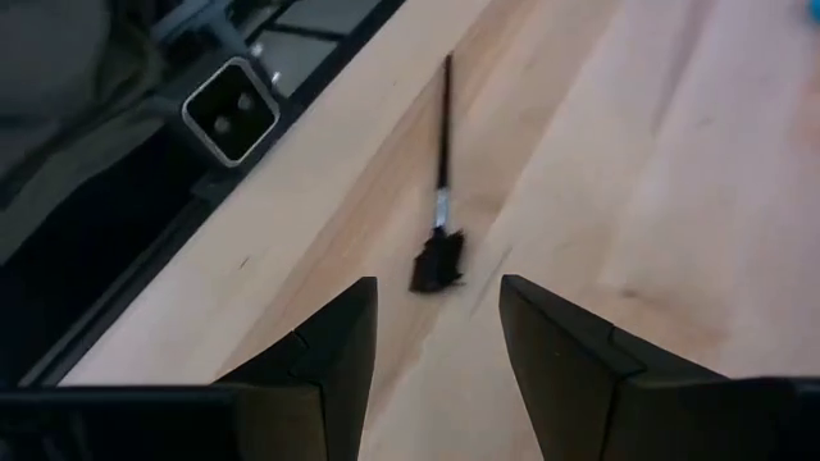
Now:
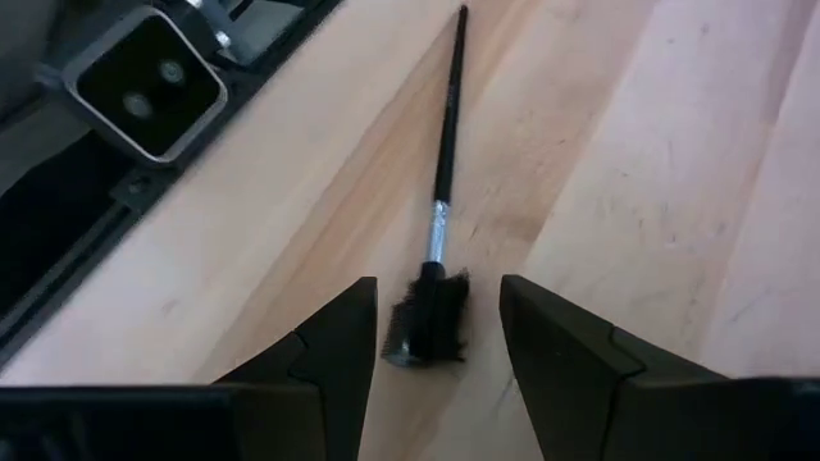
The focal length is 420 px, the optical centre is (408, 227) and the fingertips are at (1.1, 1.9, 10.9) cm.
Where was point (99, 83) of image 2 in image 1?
[200, 110]
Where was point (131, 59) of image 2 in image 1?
[220, 93]
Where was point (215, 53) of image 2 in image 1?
[271, 89]
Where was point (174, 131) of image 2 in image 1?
[246, 143]
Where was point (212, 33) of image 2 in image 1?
[267, 75]
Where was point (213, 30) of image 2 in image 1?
[268, 73]
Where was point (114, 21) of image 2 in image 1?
[215, 68]
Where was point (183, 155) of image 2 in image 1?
[249, 161]
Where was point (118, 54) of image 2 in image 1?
[211, 90]
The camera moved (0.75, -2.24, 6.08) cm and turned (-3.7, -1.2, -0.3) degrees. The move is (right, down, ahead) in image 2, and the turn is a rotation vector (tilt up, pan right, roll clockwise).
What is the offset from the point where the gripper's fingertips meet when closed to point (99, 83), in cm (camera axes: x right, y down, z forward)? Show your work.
In image 1: (200, 110)
Lens distortion: small
Corrected for the turn = (200, 110) rotated by (3.7, 1.2, 0.3) degrees = (207, 80)
Shift in x = 207 − 99 = 108 px
Pixels from centre = 207 − 408 = -201 px
Depth = (focal length × move right − pixels from centre × move ahead) ÷ shift = (420 × 0.75 − (-201) × 6.08) ÷ 108 = (315 − (-1222.08)) ÷ 108 = 1537.08 ÷ 108 = 14.2 cm
Right of the camera ≈ -10.6 cm
Down from the camera ≈ -4.9 cm
Offset = (right, down, depth) − fingertips = (-10.6, -4.9, 14.2) − (1.1, 1.9, 10.9) = (-11.7, -6.8, 3.3) cm
Between the fingers? no
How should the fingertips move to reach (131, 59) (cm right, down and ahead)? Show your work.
In image 1: (220, 93)
Lens distortion: small
Corrected for the turn = (220, 93) rotated by (3.7, 1.2, 0.3) degrees = (227, 63)
Shift in x = 227 − 131 = 96 px
Pixels from centre = 227 − 408 = -181 px
Depth = (focal length × move right − pixels from centre × move ahead) ÷ shift = (420 × 0.75 − (-181) × 6.08) ÷ 96 = (315 − (-1100.48)) ÷ 96 = 1415.48 ÷ 96 = 14.7 cm
Right of the camera ≈ -9.8 cm
Down from the camera ≈ -6.0 cm
Offset = (right, down, depth) − fingertips = (-9.8, -6.0, 14.7) − (1.1, 1.9, 10.9) = (-10.9, -7.9, 3.8) cm
Between the fingers? no
